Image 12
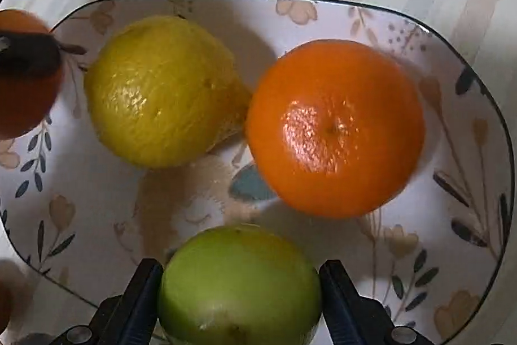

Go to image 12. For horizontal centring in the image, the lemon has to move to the right.
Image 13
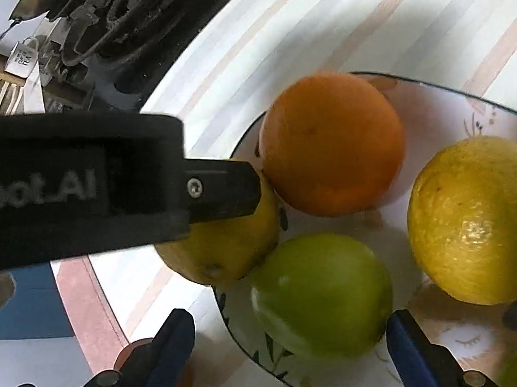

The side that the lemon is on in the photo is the right.
